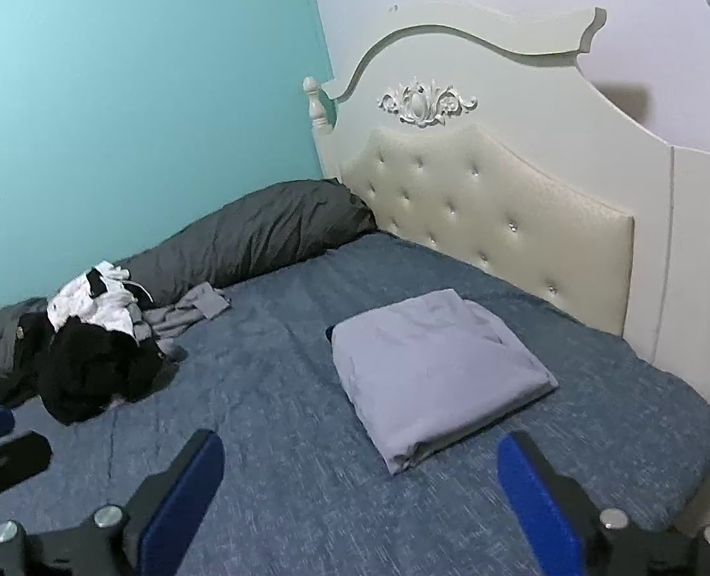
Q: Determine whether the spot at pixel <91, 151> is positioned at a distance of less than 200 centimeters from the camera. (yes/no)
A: Yes
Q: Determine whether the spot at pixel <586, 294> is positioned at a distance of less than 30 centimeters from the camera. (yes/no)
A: No
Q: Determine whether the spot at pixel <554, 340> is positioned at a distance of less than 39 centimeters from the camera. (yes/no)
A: No
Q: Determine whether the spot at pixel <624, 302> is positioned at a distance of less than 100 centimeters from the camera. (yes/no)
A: Yes
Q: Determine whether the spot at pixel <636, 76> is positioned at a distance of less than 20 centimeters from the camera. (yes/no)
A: No
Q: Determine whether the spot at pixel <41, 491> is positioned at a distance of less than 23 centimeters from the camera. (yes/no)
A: No
